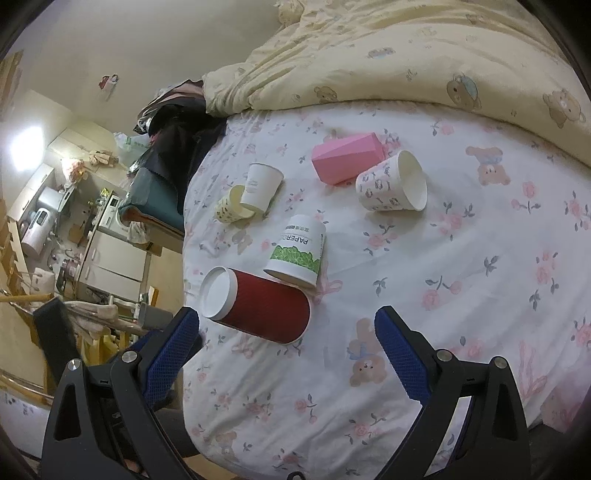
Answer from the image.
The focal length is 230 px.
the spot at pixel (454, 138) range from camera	21.5 centimeters
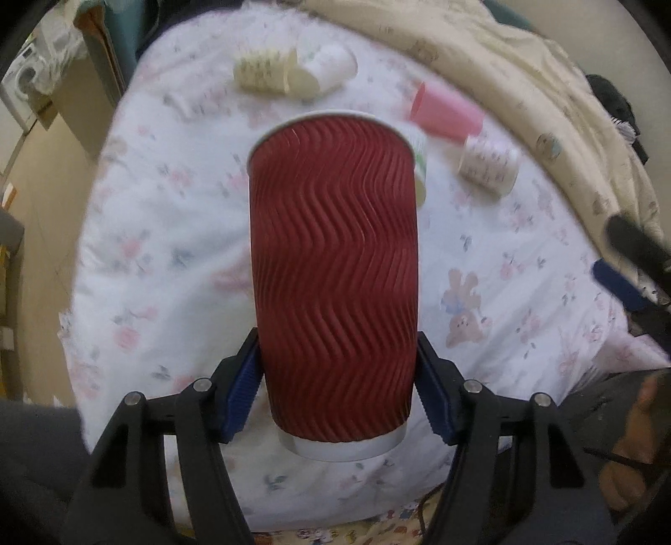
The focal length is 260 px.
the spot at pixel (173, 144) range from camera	22.9 centimeters
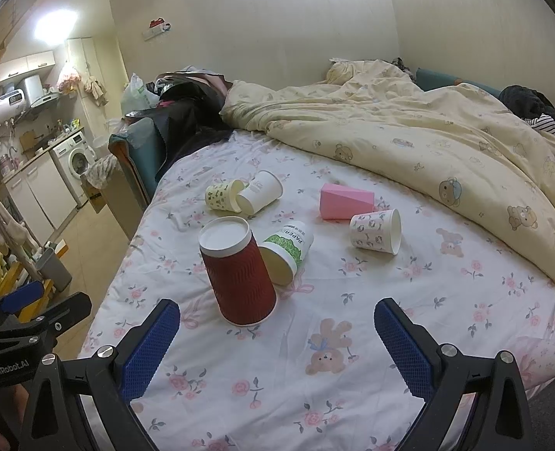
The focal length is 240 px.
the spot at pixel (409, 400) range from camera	16.9 centimeters
